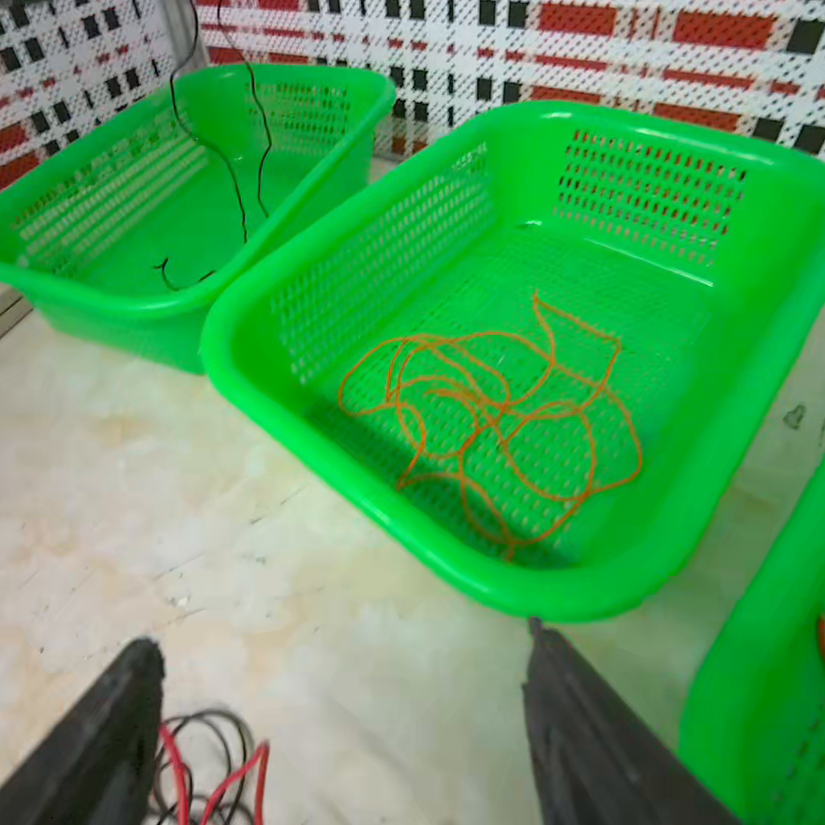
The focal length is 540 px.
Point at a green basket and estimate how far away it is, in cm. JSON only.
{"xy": [684, 234], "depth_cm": 41.8}
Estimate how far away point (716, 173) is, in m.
0.387
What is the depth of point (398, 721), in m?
0.256
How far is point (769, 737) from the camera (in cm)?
22.8
